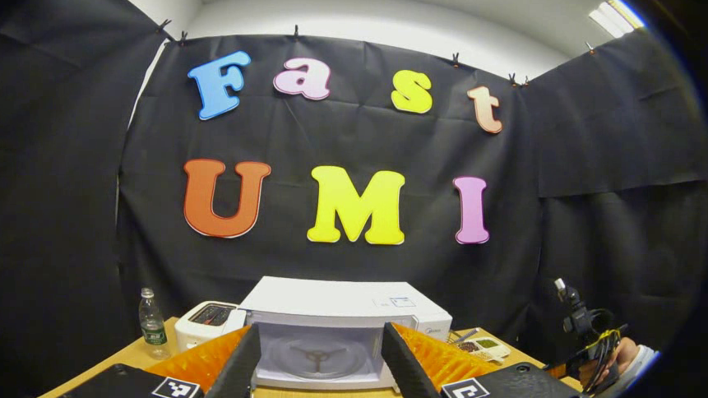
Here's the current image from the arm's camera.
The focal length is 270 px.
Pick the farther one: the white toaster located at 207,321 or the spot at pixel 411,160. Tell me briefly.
The spot at pixel 411,160, by depth.
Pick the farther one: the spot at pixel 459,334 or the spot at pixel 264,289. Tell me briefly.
The spot at pixel 459,334, by depth.
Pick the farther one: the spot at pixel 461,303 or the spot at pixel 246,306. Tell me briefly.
The spot at pixel 461,303, by depth.
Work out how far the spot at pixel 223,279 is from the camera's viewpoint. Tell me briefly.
74.2 cm from the camera.
